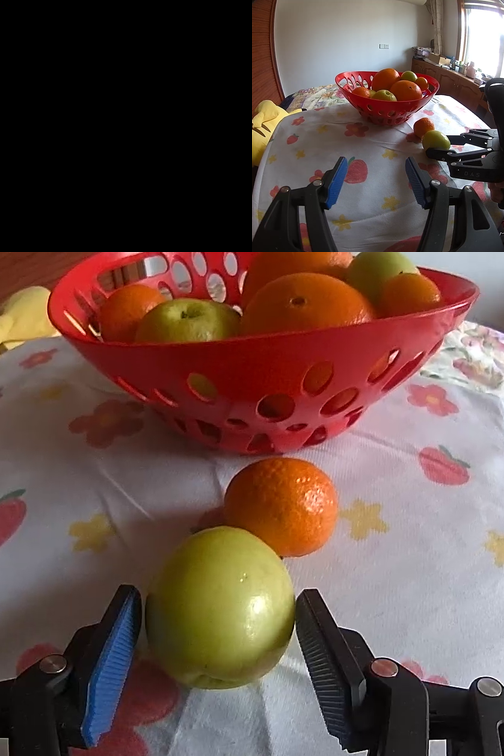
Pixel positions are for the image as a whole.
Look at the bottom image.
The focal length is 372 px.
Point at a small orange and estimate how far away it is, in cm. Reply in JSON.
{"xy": [282, 504], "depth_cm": 13.0}
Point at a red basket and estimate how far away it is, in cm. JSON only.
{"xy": [270, 370], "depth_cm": 11.4}
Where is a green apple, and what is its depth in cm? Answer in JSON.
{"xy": [220, 607], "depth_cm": 9.5}
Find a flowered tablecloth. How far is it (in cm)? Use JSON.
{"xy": [499, 611], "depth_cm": 12.5}
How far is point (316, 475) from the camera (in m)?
0.138
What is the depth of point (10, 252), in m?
0.668
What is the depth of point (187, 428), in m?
0.185
